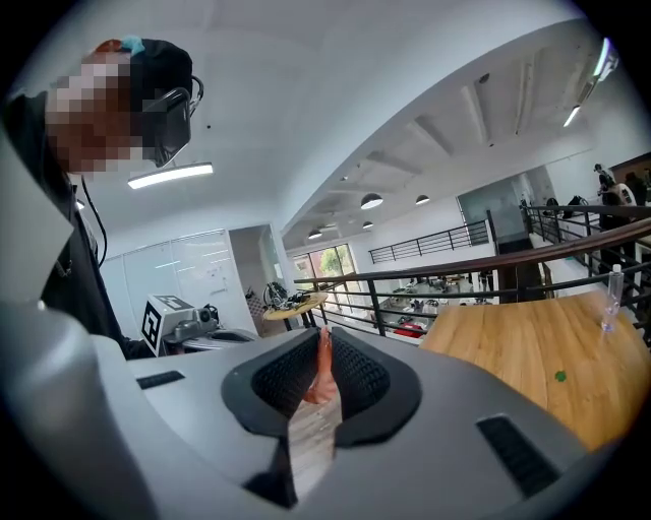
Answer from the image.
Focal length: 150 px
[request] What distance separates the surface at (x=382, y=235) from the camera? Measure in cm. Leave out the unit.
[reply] 722.7
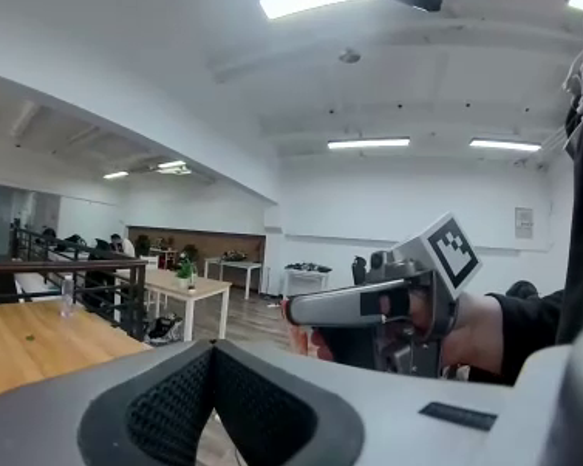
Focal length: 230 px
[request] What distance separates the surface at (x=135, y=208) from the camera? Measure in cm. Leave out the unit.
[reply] 566.8
